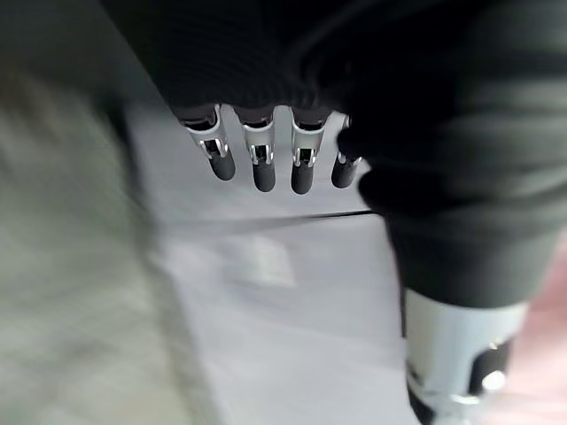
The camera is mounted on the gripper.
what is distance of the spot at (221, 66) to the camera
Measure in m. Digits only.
0.068
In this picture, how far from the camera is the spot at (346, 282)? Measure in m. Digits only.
0.489
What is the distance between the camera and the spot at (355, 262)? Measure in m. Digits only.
0.472
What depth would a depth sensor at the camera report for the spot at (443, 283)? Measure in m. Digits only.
0.072
